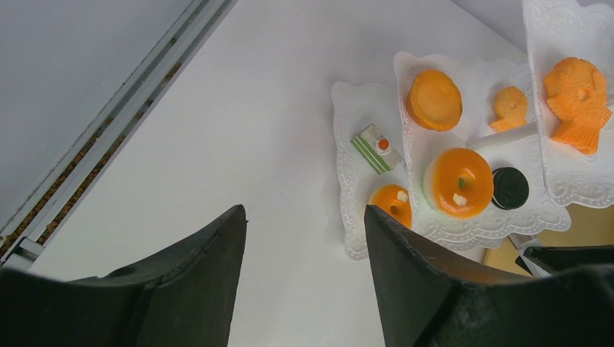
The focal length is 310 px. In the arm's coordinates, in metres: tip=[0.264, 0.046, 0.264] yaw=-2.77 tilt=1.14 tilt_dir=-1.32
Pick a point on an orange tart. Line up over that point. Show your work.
Orange tart: pixel (457, 182)
Going straight down, the gripper lands at: (258, 236)
Error right in the image ~ 0.169 m
Error up in the image ~ 0.042 m
Image right, in the arm's axes = (cos(yaw), sin(yaw)) = (cos(-2.77), sin(-2.77)) = (-0.932, -0.363)
Image up, in the arm's axes = (-sin(yaw), cos(yaw)) = (0.363, -0.932)
Move = error right * image right + error up * image up = 0.169 * (-0.932, -0.363) + 0.042 * (0.363, -0.932) = (-0.142, -0.100) m
Target = tip + move = (0.264, 0.046) + (-0.142, -0.100) = (0.122, -0.054) m
Distance to move = sqrt((-0.142)**2 + (-0.100)**2) = 0.174 m
Lined up before the move (within 0.02 m)? 0.174 >= 0.02, so no
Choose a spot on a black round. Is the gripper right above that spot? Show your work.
Black round: pixel (510, 195)
Going straight down, the gripper lands at: (258, 236)
Error right in the image ~ 0.250 m
Error up in the image ~ 0.036 m
Image right, in the arm's axes = (cos(yaw), sin(yaw)) = (cos(-2.77), sin(-2.77)) = (-0.932, -0.363)
Image up, in the arm's axes = (-sin(yaw), cos(yaw)) = (0.363, -0.932)
Move = error right * image right + error up * image up = 0.250 * (-0.932, -0.363) + 0.036 * (0.363, -0.932) = (-0.220, -0.124) m
Target = tip + move = (0.264, 0.046) + (-0.220, -0.124) = (0.044, -0.078) m
Distance to move = sqrt((-0.220)**2 + (-0.124)**2) = 0.253 m
Lined up (within 0.02 m)? 0.253 >= 0.02, so no
